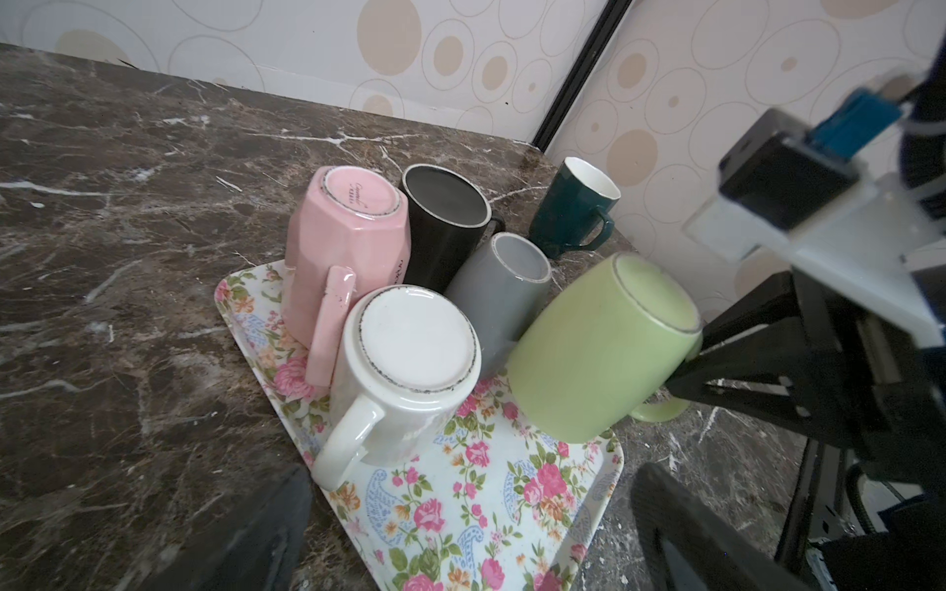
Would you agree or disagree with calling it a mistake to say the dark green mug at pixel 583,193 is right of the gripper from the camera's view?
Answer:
Disagree
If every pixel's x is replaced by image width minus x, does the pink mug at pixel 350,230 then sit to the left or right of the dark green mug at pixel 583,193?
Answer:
Right
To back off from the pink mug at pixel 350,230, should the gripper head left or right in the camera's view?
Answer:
Right
